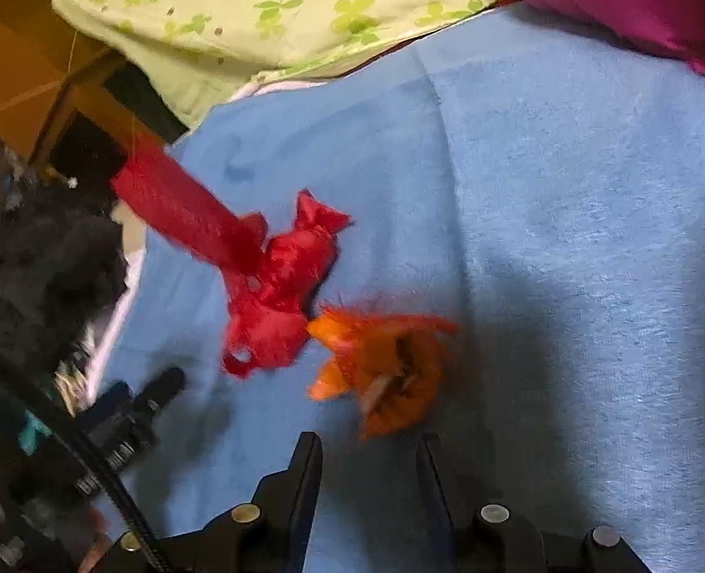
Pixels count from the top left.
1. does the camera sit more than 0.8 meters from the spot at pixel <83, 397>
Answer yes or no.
No
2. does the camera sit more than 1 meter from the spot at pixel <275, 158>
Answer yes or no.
No
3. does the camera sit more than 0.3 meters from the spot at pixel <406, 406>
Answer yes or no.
No
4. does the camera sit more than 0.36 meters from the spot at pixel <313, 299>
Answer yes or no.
No
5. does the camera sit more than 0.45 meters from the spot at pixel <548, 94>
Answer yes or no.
No
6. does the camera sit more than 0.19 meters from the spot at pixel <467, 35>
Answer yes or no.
Yes
